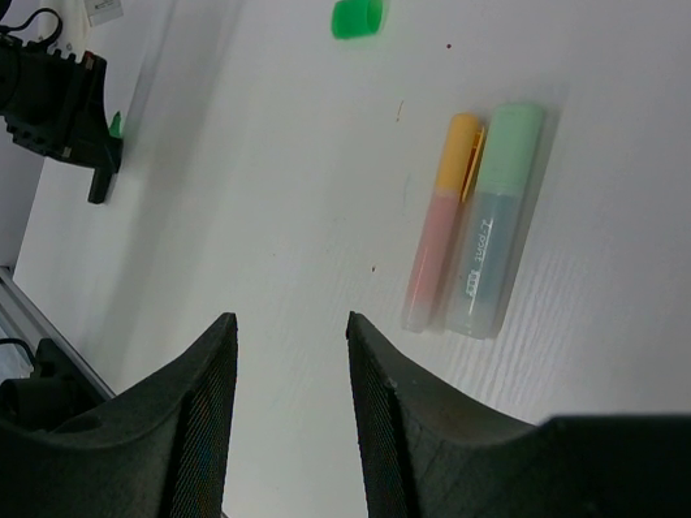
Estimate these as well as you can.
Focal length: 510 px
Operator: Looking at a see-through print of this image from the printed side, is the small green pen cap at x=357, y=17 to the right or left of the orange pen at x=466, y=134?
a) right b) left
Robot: b
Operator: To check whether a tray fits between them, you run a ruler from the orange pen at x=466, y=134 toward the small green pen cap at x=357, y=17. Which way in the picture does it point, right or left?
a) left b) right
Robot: a
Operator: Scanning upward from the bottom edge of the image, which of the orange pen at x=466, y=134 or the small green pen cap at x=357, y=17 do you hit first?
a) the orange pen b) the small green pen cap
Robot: a
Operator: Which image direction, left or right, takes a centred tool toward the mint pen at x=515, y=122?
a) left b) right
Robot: b
